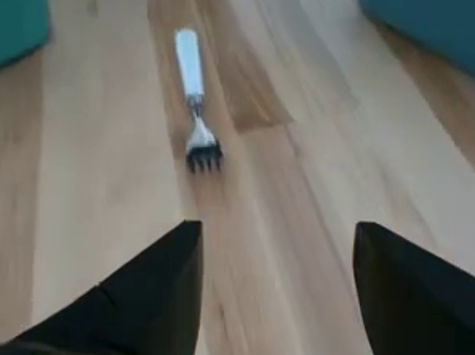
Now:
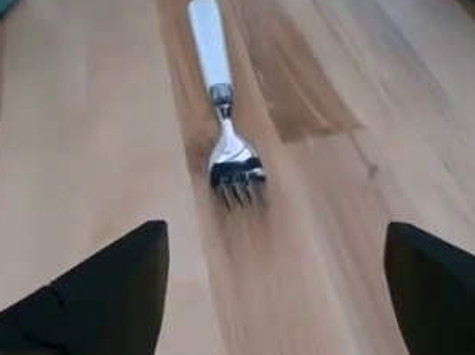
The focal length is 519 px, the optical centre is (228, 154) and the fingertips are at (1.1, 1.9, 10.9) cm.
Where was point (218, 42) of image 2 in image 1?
[195, 63]
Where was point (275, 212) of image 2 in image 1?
[229, 180]
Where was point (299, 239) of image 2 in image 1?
[244, 196]
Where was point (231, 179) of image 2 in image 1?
[200, 158]
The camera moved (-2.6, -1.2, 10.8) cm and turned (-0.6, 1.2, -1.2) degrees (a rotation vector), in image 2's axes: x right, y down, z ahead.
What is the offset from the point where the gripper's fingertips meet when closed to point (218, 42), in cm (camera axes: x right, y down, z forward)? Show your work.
Same point in image 1: (195, 63)
Lens distortion: small
With the camera's turn undone = (195, 63) rotated by (0.6, -1.2, 1.2) degrees = (186, 56)
Shift in x = 186 − 218 = -32 px
Pixels from centre = 186 − 228 = -42 px
Depth = (focal length × move right − pixels from centre × move ahead) ÷ shift = (519 × (-2.6) − (-42) × 10.8) ÷ (-32) = (-1349.4 − (-453.6)) ÷ (-32) = -895.8 ÷ (-32) = 28.0 cm
Right of the camera = (x − centre x) × depth ÷ focal length = (218 − 228) × 28.0 ÷ 519 = -0.5 cm
Down from the camera = (y − centre y) × depth ÷ focal length = (42 − 154) × 28.0 ÷ 519 = -6.0 cm
Offset = (right, down, depth) − fingertips = (-0.5, -6.0, 28.0) − (1.1, 1.9, 10.9) = (-1.6, -7.9, 17.1) cm
Would the fingertips close on that exact spot? no
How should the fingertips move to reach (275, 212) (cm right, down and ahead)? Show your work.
Same point in image 1: (229, 180)
Lens distortion: small
With the camera's turn undone = (229, 180) rotated by (0.6, -1.2, 1.2) degrees = (218, 174)
Shift in x = 218 − 275 = -57 px
Pixels from centre = 218 − 228 = -10 px
Depth = (focal length × move right − pixels from centre × move ahead) ÷ shift = (519 × (-2.6) − (-10) × 10.8) ÷ (-57) = (-1349.4 − (-108)) ÷ (-57) = -1241.4 ÷ (-57) = 21.8 cm
Right of the camera = (x − centre x) × depth ÷ focal length = (275 − 228) × 21.8 ÷ 519 = 2.0 cm
Down from the camera = (y − centre y) × depth ÷ focal length = (212 − 154) × 21.8 ÷ 519 = 2.4 cm
Offset = (right, down, depth) − fingertips = (2.0, 2.4, 21.8) − (1.1, 1.9, 10.9) = (0.9, 0.5, 10.9) cm
Would the fingertips close on that exact spot? no
